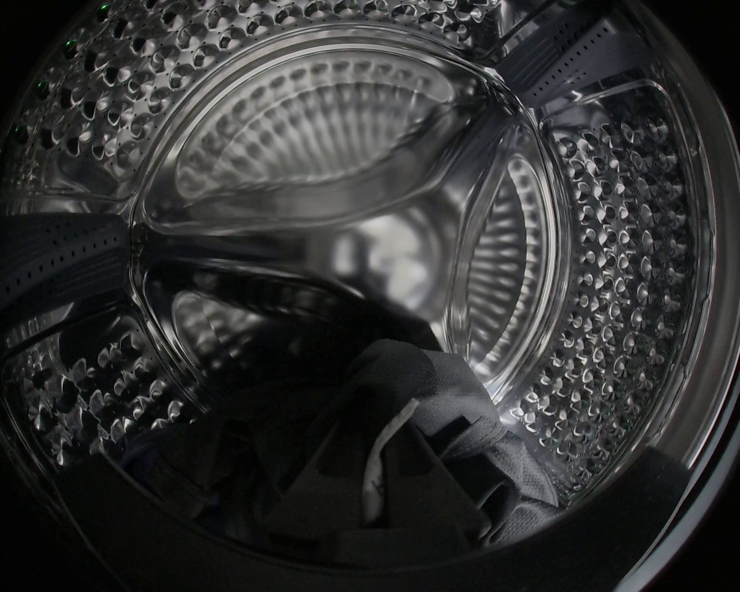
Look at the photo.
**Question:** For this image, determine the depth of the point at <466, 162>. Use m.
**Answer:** 0.145 meters, roughly.

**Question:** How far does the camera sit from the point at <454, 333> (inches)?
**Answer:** Roughly 7.0 inches from the viewpoint.

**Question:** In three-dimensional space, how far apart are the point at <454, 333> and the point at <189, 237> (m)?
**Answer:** About 0.250 meters.

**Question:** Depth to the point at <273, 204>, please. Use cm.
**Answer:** The depth is 13.2 centimeters.

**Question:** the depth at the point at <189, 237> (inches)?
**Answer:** 5.1 inches.

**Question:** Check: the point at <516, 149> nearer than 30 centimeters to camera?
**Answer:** yes

